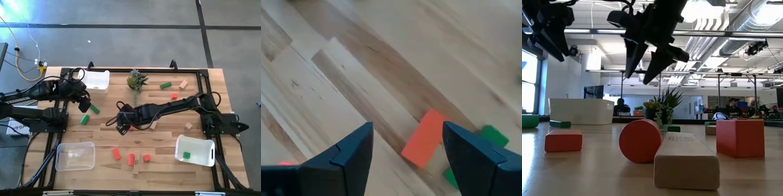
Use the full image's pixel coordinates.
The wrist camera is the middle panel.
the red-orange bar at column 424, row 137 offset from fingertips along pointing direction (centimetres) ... 7
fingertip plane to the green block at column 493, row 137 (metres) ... 0.07
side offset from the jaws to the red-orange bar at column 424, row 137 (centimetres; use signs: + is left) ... -2
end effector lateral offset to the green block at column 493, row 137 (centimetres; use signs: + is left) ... -10
